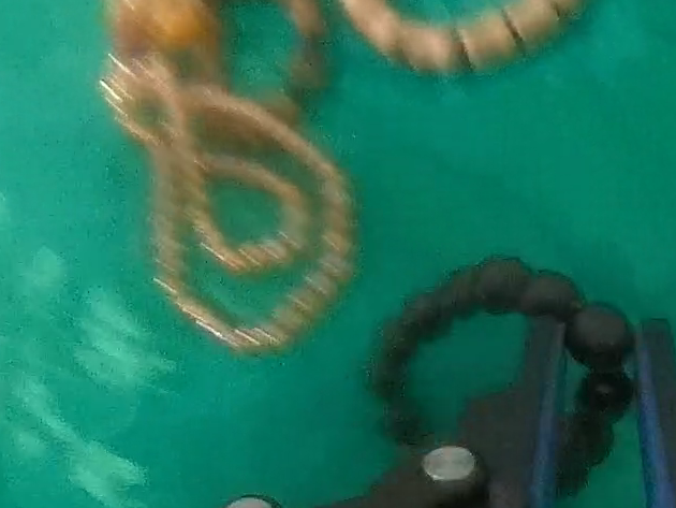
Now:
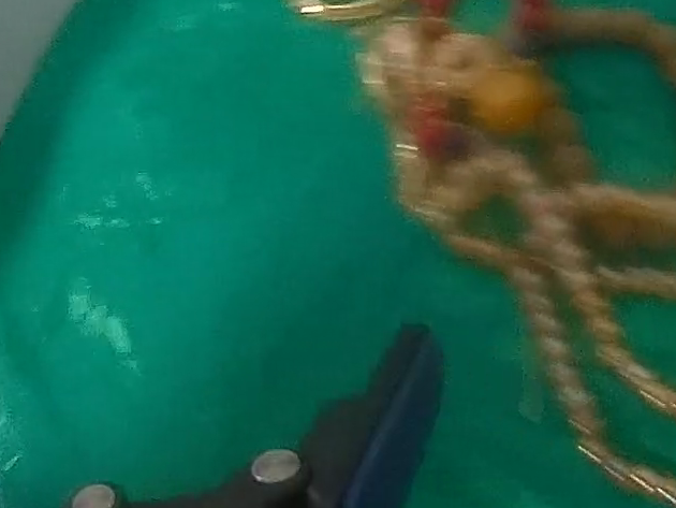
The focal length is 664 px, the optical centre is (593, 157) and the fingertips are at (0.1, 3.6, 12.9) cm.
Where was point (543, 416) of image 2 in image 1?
[151, 258]
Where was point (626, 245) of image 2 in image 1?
[225, 139]
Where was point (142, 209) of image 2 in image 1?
out of view
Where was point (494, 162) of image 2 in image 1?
[158, 70]
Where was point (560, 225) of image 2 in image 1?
[186, 119]
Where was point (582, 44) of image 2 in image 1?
out of view
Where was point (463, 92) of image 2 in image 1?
[152, 18]
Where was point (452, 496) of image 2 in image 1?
[84, 314]
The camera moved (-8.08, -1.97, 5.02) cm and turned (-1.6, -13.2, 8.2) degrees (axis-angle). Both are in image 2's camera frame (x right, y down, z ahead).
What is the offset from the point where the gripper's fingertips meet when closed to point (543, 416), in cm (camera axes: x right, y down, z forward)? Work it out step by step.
Match in image 1: (151, 258)
Lens distortion: too large to triangulate
Depth ~ 15.4 cm
Right of the camera ~ -1.2 cm
Down from the camera ~ 6.3 cm
Offset = (right, down, depth) - fingertips = (-1.2, 6.3, 15.4) - (0.1, 3.6, 12.9) = (-1.3, 2.7, 2.5) cm
Between the fingers? no
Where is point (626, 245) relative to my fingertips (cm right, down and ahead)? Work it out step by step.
Match in image 1: (225, 139)
Lens distortion: too large to triangulate
Depth ~ 16.4 cm
Right of the camera = (x - centre x) * depth / focal length = (626 - 593) * 16.4 / 664 = 0.8 cm
Down from the camera = (y - centre y) * depth / focal length = (245 - 157) * 16.4 / 664 = 2.2 cm
Offset = (right, down, depth) - fingertips = (0.8, 2.2, 16.4) - (0.1, 3.6, 12.9) = (0.7, -1.4, 3.5) cm
Between the fingers? no
